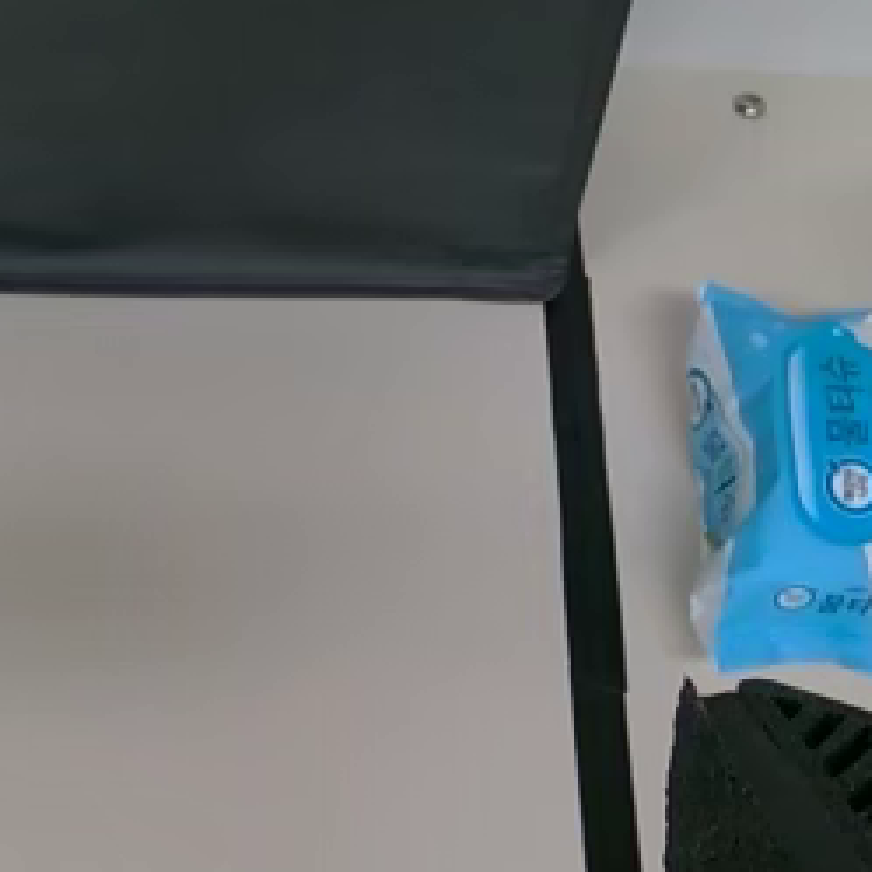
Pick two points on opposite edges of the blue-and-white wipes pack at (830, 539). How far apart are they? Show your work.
Real size ≈ 12.1 cm
Opposite edges: (827, 315), (832, 661)
Size in pixels = sqrt((832 - 827)^2 + (661 - 315)^2) = 346 px
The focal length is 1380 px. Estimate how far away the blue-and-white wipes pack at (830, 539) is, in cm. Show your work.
Distance from the camera = focal length * real size / size in pixels = 1380 * 12.1 / 346 = 48.3 cm
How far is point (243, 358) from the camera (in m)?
0.531
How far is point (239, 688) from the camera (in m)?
0.473
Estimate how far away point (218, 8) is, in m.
0.431
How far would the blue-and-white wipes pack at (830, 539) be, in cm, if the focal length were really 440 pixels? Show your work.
Distance from the camera = focal length * real size / size in pixels = 440 * 12.1 / 346 = 15.4 cm
